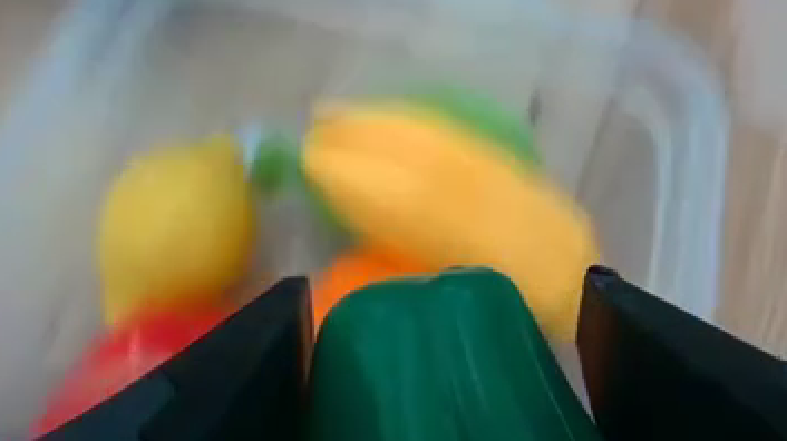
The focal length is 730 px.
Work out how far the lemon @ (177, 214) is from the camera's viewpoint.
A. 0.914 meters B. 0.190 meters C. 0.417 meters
B
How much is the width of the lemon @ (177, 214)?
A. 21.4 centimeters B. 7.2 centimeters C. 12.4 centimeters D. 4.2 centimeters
D
